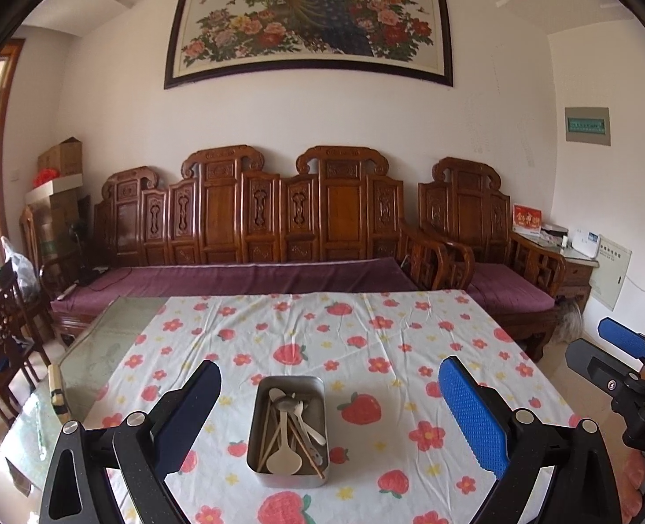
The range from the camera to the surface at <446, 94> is 52.8 inches.
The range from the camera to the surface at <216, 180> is 56.9 inches.
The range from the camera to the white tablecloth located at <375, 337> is 26.7 inches.
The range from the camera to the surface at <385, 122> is 56.0 inches.
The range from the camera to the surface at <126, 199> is 56.2 inches.
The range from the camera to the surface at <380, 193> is 58.5 inches.
